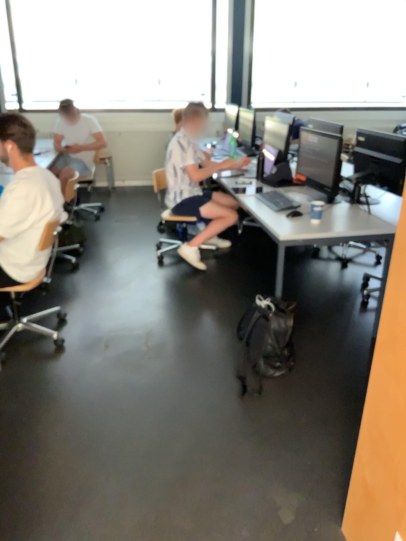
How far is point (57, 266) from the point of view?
350 centimetres

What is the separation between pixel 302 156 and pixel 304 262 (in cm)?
110

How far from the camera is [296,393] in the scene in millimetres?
2398

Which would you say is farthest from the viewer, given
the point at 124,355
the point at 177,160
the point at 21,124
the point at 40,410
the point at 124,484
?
the point at 177,160

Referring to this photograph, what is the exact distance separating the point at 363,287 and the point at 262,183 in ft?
3.89

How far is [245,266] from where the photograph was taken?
3992mm

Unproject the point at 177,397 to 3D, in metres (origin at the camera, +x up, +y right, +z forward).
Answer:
(-0.69, -0.13, 2.37)

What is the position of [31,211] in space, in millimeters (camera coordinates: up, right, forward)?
(281, -897, 2404)

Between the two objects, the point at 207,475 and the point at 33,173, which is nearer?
the point at 207,475

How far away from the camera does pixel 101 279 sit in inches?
147

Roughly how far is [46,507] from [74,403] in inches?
23.5

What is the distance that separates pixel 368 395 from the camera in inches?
56.6

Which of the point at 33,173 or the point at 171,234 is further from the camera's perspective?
the point at 171,234

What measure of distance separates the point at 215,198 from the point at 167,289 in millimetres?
1002

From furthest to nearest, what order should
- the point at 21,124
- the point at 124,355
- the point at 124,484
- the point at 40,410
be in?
the point at 124,355, the point at 21,124, the point at 40,410, the point at 124,484

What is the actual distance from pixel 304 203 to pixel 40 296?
1.98 meters

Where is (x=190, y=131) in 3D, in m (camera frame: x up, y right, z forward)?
(1.15, -0.10, 3.92)

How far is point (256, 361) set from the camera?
2480 mm

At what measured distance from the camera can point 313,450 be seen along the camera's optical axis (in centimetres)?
204

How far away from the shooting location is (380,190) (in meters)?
3.08

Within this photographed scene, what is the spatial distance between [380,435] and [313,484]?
63 cm

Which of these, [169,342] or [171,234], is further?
[171,234]

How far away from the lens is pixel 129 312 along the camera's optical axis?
10.5ft
